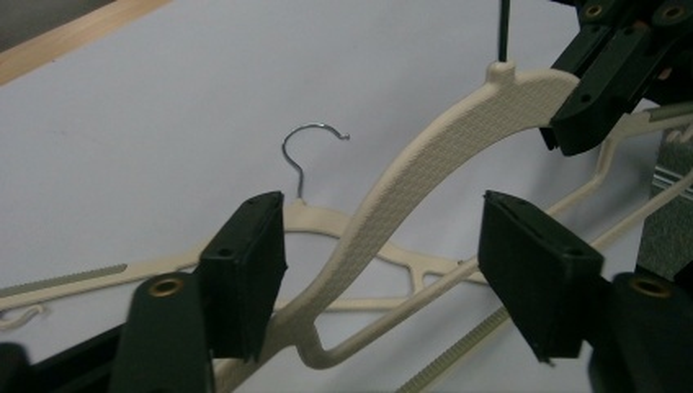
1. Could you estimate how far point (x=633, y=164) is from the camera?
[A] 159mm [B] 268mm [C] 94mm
B
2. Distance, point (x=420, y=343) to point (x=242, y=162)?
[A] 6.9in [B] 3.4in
A
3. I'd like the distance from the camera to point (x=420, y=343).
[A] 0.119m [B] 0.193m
B
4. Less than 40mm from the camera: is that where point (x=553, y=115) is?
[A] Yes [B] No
B
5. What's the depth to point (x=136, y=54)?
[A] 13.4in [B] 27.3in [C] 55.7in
A
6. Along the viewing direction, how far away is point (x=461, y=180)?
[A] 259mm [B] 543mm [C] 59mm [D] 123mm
A
